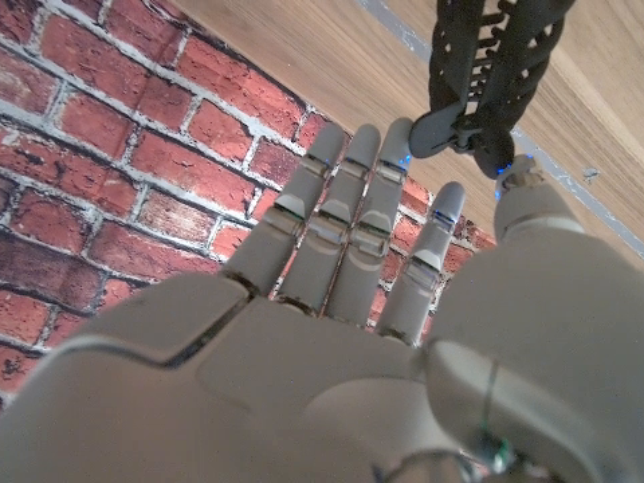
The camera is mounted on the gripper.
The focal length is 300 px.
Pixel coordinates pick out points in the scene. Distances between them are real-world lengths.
### Please compute the straight-line distance between the point at <125, 70> and the point at <639, 58>.
roughly 58.0cm

### How far does the point at <191, 129> lie from the point of view of this shot?
Roughly 48.8cm.

### In this photo, does the point at <301, 79> lie less than 72cm from the point the shot was taken from?
Yes

### What's the length of the vector from the point at <52, 47> to the point at <191, 129>?
My estimate is 17.5cm.

### Where along the depth axis is the point at <52, 47>, counting from the camera?
The point at <52, 47> sits about 45.2cm away.

### Find the distance between the point at <315, 105> and the camera.
Estimated at 48.3cm.

### How much is the distance from the point at <315, 105> to the point at <301, 79>?
Roughly 5.6cm.

